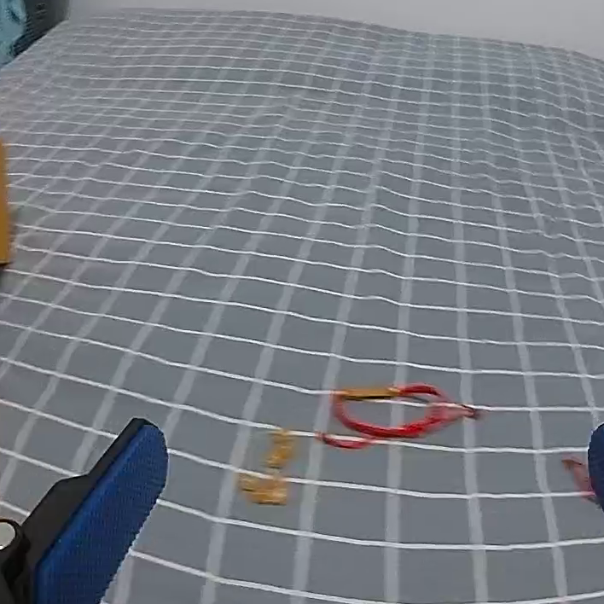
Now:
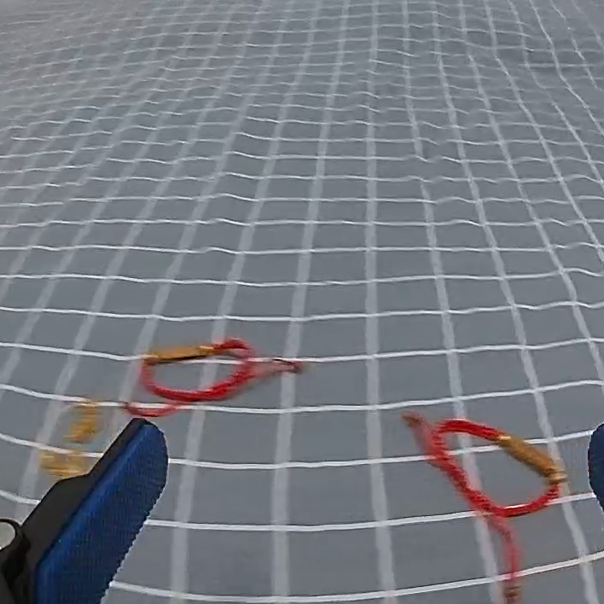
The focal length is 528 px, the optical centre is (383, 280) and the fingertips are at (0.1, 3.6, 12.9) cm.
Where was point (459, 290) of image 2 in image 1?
[591, 358]
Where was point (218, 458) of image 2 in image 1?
[417, 488]
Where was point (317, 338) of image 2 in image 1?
[486, 389]
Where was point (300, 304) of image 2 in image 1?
[466, 357]
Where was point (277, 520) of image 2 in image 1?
[475, 541]
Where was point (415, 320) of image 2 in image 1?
[561, 380]
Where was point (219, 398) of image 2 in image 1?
[412, 436]
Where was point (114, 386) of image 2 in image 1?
[307, 418]
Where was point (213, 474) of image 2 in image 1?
[416, 502]
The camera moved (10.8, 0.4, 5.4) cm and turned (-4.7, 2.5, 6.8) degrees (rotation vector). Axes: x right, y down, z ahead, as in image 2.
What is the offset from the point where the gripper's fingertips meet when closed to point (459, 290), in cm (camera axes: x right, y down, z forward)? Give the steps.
Same point in image 1: (591, 358)
Lens distortion: too large to triangulate
Depth by eye ≈ 37.2 cm
Right of the camera = (x - centre x) · depth / focal length = (459 - 383) · 37.2 / 528 = 5.4 cm
Down from the camera = (y - centre y) · depth / focal length = (290 - 280) · 37.2 / 528 = 0.7 cm
From the fingertips = (right, down, depth) - fingertips = (5.4, 0.7, 37.2) - (0.1, 3.6, 12.9) = (5.3, -2.9, 24.3) cm
Between the fingers? no
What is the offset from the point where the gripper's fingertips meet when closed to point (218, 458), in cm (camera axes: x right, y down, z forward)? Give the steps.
Same point in image 1: (417, 488)
Lens distortion: too large to triangulate
Depth by eye ≈ 25.7 cm
Right of the camera ≈ -8.7 cm
Down from the camera ≈ 9.4 cm
From the fingertips = (right, down, depth) - fingertips = (-8.7, 9.4, 25.7) - (0.1, 3.6, 12.9) = (-8.8, 5.8, 12.8) cm
Between the fingers? no
